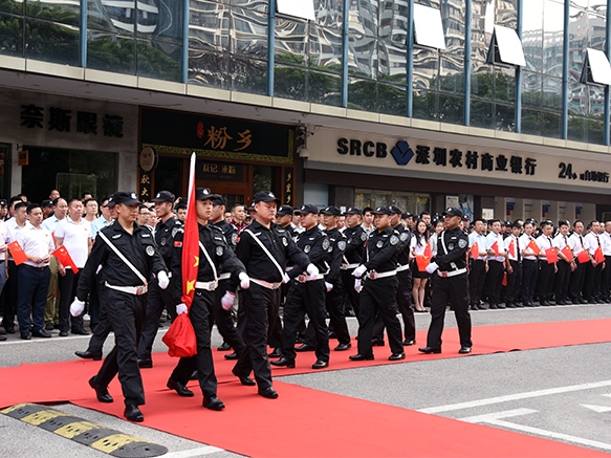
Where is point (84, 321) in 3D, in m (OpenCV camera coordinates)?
(-3.77, 1.57, 14.59)

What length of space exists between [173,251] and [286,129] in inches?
653

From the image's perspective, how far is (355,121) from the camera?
23793 mm

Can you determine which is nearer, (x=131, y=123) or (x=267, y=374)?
(x=267, y=374)

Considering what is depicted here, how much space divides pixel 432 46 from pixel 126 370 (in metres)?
20.6

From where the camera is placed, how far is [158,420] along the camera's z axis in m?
7.30

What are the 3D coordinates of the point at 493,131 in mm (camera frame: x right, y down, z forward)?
(6003, -3121, 27837)

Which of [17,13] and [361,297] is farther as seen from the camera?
[17,13]

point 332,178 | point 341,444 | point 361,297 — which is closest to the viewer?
point 341,444

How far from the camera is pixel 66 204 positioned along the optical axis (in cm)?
1328

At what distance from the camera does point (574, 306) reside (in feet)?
71.6

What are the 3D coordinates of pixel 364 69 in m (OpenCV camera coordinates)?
(1.64, -4.46, 24.22)

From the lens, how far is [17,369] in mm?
9625

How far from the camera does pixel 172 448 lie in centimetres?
640

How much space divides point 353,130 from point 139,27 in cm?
881

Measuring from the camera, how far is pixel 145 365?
33.5 ft

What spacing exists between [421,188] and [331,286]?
1796 centimetres

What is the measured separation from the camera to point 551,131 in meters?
30.3

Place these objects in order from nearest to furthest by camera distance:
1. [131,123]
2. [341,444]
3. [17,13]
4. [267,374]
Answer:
[341,444]
[267,374]
[17,13]
[131,123]

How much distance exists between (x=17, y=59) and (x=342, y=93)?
959cm

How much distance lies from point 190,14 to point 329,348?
1133 cm

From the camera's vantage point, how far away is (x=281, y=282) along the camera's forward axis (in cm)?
905

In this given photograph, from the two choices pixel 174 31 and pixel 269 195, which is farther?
pixel 174 31
